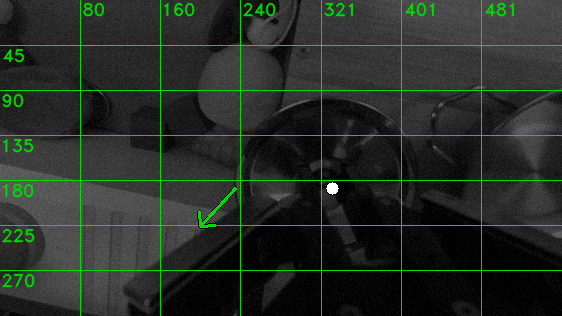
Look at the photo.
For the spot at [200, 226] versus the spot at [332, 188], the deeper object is the spot at [200, 226].
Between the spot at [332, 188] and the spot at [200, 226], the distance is 92 millimetres.
